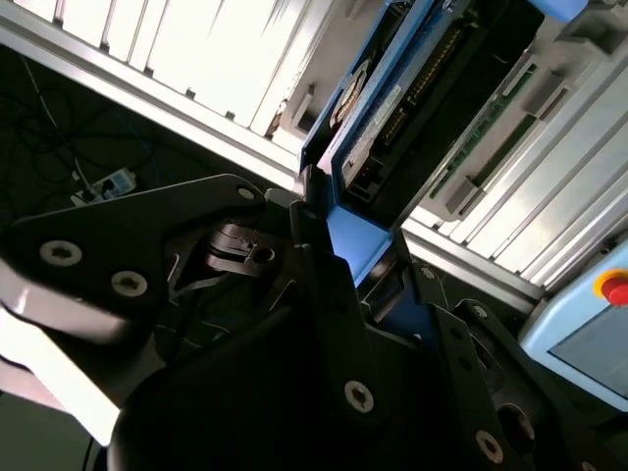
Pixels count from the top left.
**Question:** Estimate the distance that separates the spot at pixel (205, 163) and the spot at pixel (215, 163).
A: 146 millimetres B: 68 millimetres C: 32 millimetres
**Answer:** C

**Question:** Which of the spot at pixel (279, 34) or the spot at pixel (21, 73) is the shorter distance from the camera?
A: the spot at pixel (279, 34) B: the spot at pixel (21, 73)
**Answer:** A

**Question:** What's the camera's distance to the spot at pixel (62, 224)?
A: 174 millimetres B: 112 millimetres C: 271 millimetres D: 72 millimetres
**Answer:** D

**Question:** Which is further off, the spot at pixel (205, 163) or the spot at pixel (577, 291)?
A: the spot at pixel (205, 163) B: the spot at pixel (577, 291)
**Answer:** A

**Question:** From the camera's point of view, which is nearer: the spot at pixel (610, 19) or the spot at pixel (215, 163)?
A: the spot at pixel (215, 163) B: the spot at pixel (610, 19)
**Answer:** B

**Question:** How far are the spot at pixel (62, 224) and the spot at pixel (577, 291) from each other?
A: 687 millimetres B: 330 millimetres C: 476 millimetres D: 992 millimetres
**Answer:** C

